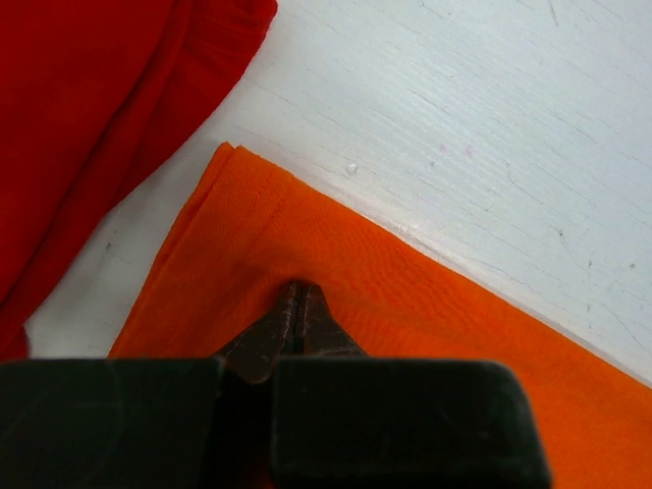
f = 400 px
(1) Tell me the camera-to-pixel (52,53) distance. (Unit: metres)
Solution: approx. 0.114 m
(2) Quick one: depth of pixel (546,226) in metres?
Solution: approx. 0.166 m
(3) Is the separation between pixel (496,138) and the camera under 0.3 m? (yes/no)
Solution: yes
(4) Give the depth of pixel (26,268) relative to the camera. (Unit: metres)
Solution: approx. 0.123 m
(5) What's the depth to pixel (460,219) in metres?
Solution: approx. 0.161 m
